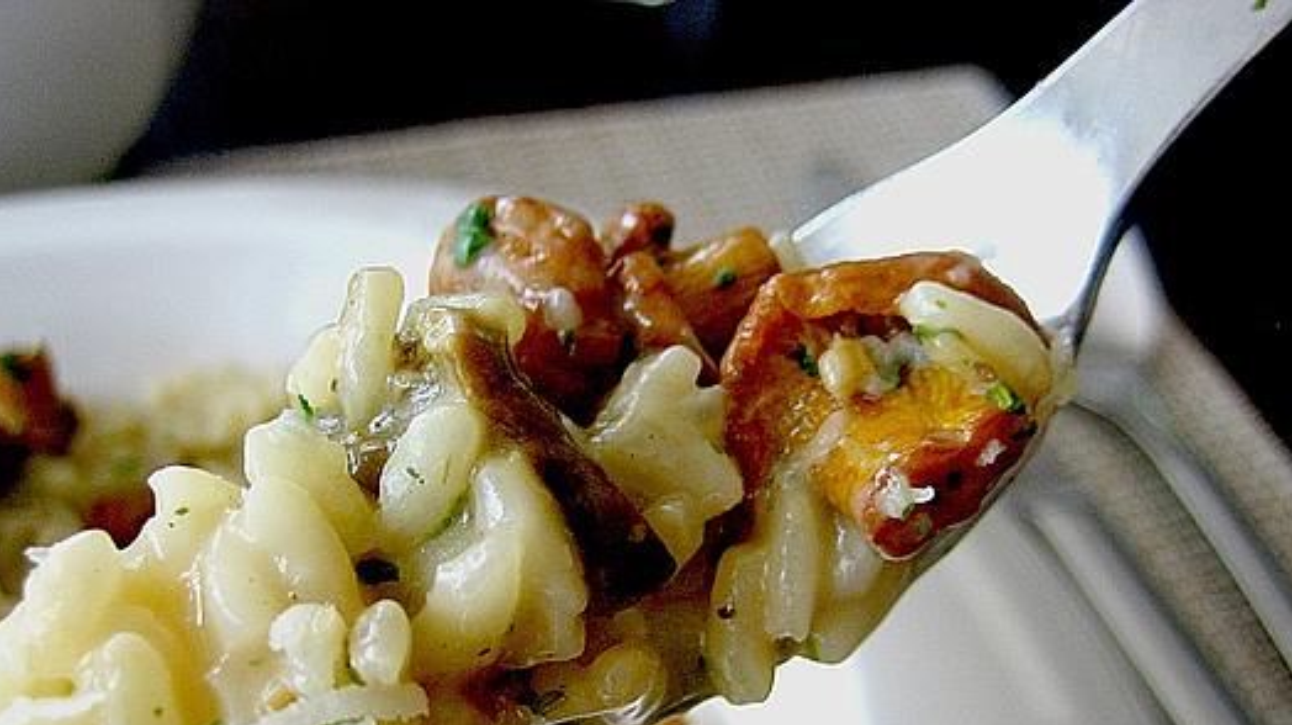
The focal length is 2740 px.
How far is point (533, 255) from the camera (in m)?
0.189
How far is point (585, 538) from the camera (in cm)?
16.9
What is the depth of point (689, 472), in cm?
17.7
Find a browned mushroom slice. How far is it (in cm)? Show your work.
Location: (560, 467)
Opposite edges: (449, 314), (649, 590)
Size in the image = sqrt((649 - 449)^2 + (590 - 314)^2) = 341 px
Physical size: about 2.1 cm
Depth = focal length * physical size / size in the image = 2740 * 2.1 / 341 = 16.9 cm
